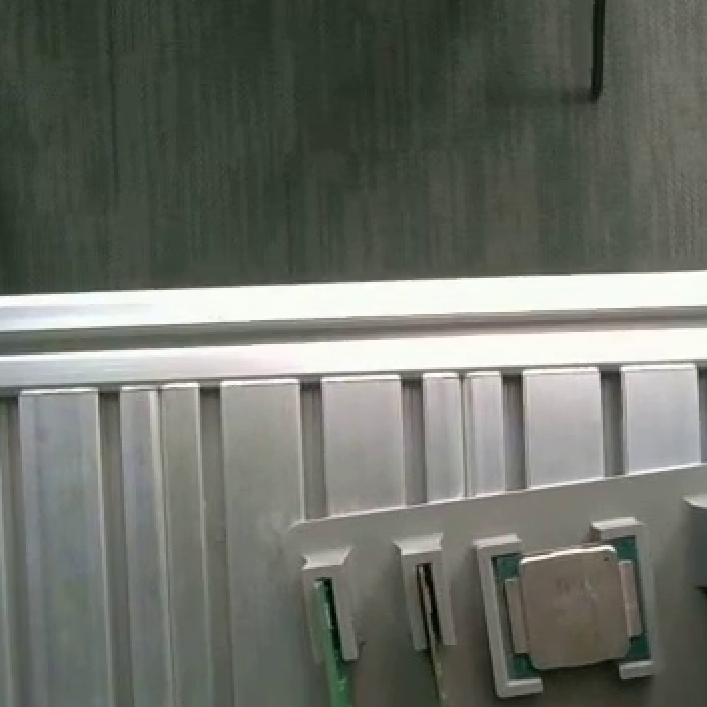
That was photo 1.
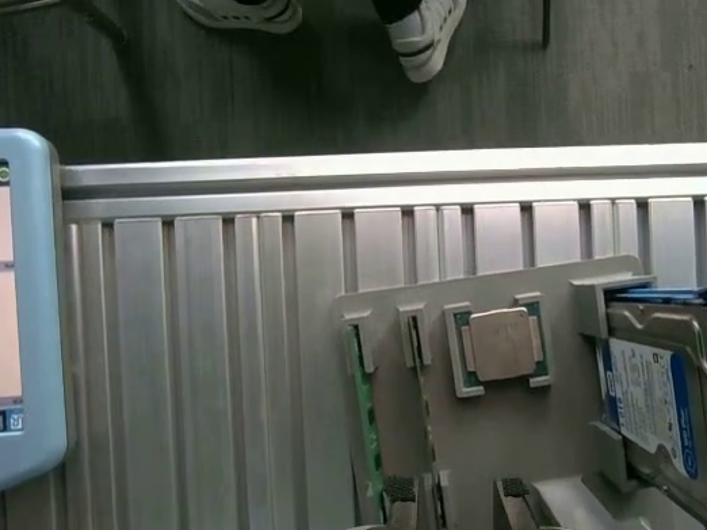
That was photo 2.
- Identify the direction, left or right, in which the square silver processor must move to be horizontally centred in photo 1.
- Left.
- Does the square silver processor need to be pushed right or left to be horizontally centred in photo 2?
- Left.
